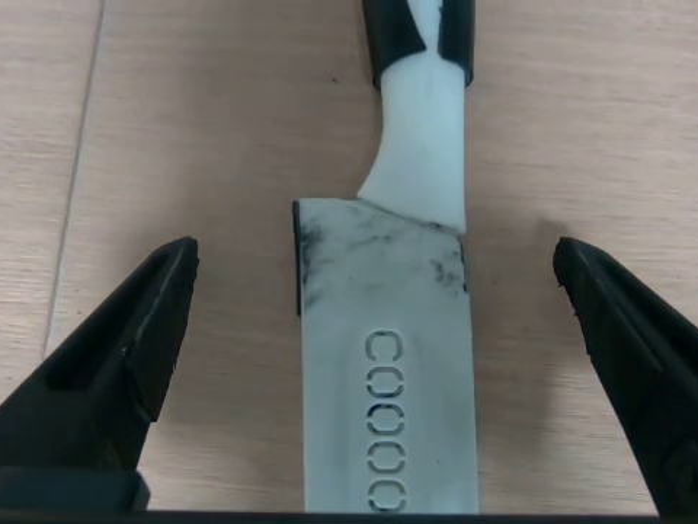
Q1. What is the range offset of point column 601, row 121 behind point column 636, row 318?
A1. 5.0 cm.

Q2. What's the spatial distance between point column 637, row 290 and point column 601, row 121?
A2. 7.2 cm.

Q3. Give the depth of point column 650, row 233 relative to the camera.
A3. 15.2 cm.

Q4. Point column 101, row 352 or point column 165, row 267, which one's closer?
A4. Point column 101, row 352.

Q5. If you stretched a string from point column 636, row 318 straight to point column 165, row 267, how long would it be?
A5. 10.8 cm.

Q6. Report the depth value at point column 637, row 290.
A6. 10.2 cm.

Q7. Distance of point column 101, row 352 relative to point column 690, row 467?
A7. 10.6 cm.

